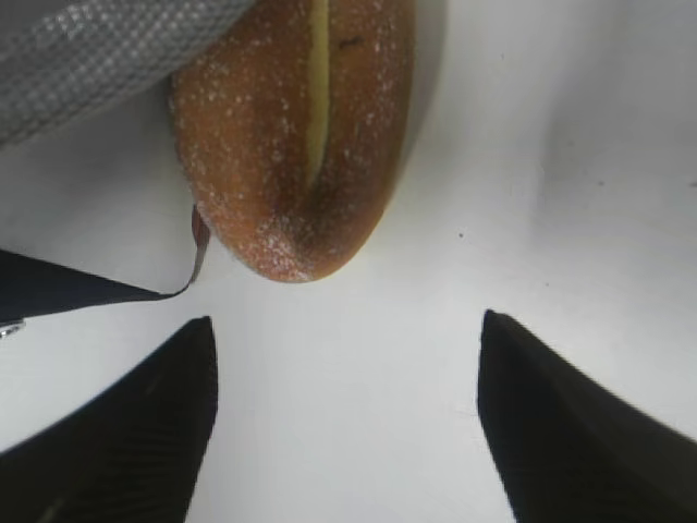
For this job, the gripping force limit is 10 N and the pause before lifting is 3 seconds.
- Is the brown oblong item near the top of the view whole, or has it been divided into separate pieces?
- The visible part of the item appears whole.
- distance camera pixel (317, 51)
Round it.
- About 0.13 m
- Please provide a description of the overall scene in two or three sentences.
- A brown bread roll with a pale line along its top and whitish specks lies on a white surface. A grey textured object and a black pointed shape enter from the left side of the view. Two dark, blurred gripper fingers are visible at the lower left and lower right.
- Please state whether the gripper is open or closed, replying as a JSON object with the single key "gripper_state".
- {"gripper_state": "open"}
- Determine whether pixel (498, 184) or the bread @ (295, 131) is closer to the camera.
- The bread @ (295, 131)
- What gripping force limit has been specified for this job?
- The specified gripping force limit is 10 N.
